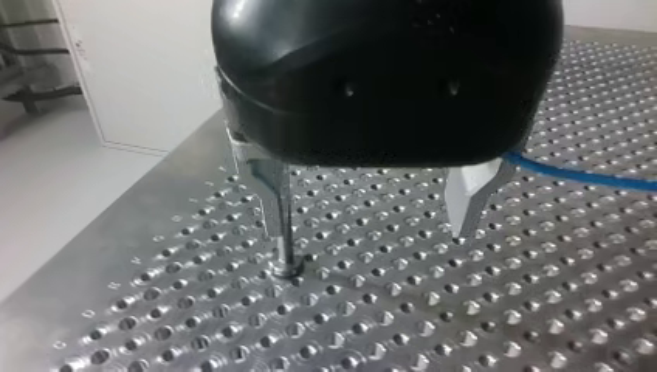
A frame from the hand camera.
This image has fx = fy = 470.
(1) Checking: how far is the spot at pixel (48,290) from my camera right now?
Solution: approximately 25.2 cm
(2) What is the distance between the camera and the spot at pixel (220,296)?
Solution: approximately 25.0 cm
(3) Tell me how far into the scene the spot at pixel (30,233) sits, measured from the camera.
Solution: approximately 133.9 cm
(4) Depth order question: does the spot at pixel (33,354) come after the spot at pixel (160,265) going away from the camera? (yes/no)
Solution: no
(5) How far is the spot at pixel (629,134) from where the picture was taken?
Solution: approximately 38.6 cm
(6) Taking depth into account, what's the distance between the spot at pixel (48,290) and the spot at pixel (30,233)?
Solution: approximately 129.8 cm
